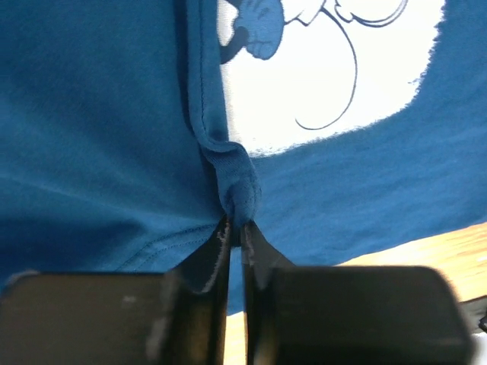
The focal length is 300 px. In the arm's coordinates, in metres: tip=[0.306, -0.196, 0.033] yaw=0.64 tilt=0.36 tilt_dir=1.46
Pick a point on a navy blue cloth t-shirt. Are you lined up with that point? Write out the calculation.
Navy blue cloth t-shirt: at (153, 114)
Going straight down, the gripper lands at: (235, 214)
Error right in the image ≈ -0.032 m
Error up in the image ≈ 0.050 m
Image right, in the arm's axes = (cos(yaw), sin(yaw)) = (cos(0.64), sin(0.64)) = (0.802, 0.597)
Image up, in the arm's axes = (-sin(yaw), cos(yaw)) = (-0.597, 0.802)
Move = error right × image right + error up × image up = -0.032 × (0.802, 0.597) + 0.050 × (-0.597, 0.802) = (-0.056, 0.021) m
New position = tip + move = (0.306, -0.196) + (-0.056, 0.021) = (0.250, -0.175) m
Distance to move = √((-0.056)² + 0.021²) = 0.060 m
Lined up (within 0.02 m)? 0.060 ≥ 0.02, so no
